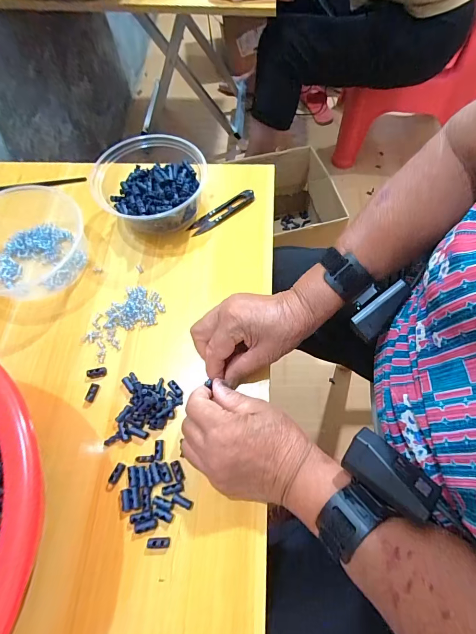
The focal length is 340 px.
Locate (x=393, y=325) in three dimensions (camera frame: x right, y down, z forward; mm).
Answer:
(161, 9, 324)

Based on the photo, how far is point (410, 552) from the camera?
21.6cm

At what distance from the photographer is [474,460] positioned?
20.0 centimetres

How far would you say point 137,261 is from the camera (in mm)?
451

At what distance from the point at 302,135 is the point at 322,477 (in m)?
1.254

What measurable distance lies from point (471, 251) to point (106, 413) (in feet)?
1.188

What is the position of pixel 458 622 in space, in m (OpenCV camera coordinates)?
(0.131, 0.180, 0.182)

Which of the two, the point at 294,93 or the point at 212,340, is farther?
the point at 294,93

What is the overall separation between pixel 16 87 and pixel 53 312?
2.514 ft

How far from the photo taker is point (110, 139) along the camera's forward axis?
4.054 ft

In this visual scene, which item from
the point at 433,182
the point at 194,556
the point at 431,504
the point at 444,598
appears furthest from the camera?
the point at 194,556

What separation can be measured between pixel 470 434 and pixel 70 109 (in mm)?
1274

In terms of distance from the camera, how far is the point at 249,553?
30.8cm

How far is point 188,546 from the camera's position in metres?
0.314

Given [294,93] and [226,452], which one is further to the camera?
[294,93]

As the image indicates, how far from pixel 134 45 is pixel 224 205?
4.122ft

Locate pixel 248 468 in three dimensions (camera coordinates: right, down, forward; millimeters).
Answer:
(13, 128, 288)

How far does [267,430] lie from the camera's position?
0.294 m

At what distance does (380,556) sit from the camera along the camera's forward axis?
223 mm

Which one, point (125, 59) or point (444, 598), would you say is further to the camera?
point (125, 59)

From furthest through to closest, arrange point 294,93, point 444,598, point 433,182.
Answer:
point 294,93 → point 433,182 → point 444,598

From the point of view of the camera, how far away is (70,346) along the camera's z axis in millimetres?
412

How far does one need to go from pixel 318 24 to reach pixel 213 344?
2.744 feet
